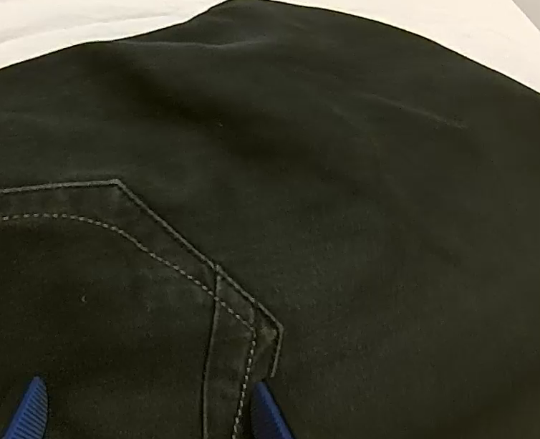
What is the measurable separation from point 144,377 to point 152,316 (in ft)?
0.062

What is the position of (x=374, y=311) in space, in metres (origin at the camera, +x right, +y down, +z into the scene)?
(0.039, 0.032, 0.157)

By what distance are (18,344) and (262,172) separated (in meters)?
0.105

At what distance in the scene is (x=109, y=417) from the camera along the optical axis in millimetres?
110

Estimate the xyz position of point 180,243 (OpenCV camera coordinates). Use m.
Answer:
(-0.029, 0.008, 0.143)

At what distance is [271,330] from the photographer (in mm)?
140

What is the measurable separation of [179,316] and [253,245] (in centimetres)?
3.6

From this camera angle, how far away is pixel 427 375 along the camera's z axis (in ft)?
0.500

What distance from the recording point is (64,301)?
12.0cm

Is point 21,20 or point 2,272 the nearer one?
point 2,272

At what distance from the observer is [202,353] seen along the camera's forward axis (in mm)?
129

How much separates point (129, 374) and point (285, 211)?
0.079 m

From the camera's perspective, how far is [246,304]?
0.465ft

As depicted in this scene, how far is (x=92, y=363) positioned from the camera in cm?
11.6

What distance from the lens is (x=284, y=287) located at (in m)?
0.149

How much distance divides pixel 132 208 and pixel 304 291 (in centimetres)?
6.4

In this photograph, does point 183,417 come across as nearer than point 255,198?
Yes

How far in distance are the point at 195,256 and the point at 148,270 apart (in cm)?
1.6

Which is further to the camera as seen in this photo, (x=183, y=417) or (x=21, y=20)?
(x=21, y=20)

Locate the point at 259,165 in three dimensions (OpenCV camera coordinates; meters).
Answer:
(-0.004, -0.020, 0.169)

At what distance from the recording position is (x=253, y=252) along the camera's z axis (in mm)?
151
